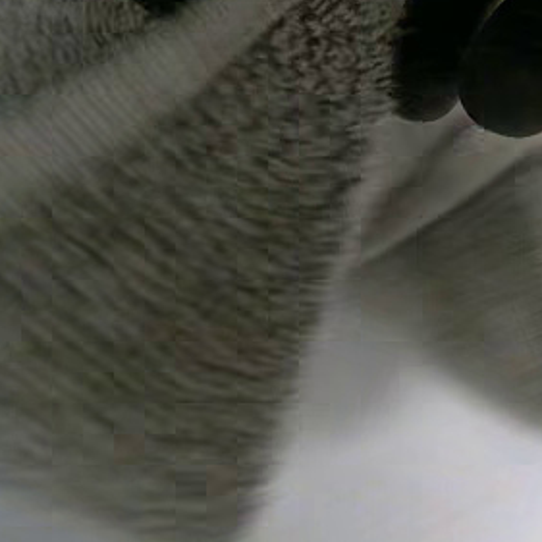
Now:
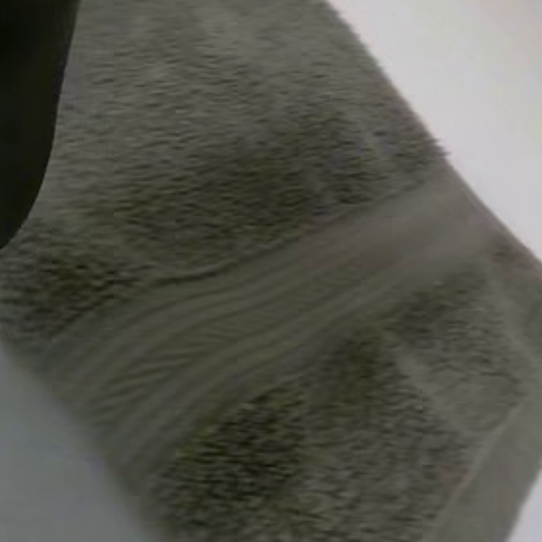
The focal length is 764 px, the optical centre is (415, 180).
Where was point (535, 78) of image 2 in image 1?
out of view
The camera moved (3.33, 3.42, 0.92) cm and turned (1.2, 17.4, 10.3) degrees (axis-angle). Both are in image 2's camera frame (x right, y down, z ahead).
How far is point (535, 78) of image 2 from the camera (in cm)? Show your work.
In image 1: out of view, so can't triangulate
Depth: about 49.9 cm
